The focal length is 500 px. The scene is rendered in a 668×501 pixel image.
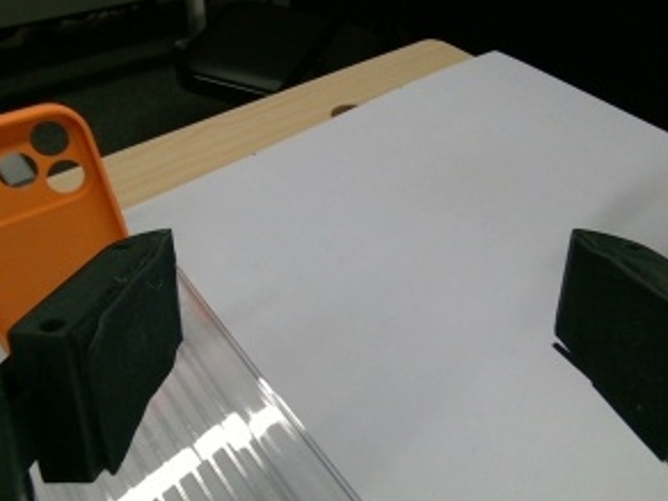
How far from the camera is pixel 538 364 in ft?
1.074

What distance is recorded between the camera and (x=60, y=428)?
68mm

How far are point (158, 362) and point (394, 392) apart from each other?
0.235 metres

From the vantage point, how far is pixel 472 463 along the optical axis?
277 mm

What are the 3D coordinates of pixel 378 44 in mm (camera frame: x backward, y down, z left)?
(-1104, -457, -100)

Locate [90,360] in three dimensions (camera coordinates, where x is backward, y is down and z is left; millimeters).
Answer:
(-67, 15, 33)

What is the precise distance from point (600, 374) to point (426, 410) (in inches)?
8.68

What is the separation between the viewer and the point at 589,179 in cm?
47.7

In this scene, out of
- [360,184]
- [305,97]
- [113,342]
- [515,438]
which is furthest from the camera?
[305,97]

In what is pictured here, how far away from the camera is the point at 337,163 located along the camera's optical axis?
45.3 centimetres

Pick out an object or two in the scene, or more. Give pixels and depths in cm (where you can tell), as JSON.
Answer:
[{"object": "clear ribbed rack", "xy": [232, 454]}, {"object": "orange phone case", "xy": [12, 213], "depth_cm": 22.8}]

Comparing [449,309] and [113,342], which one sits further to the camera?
[449,309]

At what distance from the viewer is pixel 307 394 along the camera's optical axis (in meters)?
0.296

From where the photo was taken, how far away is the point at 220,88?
987 mm

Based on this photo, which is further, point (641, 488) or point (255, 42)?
point (255, 42)

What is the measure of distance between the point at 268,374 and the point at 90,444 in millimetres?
239

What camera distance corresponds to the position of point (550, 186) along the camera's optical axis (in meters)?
0.463

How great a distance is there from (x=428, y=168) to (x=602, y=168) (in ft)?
0.602
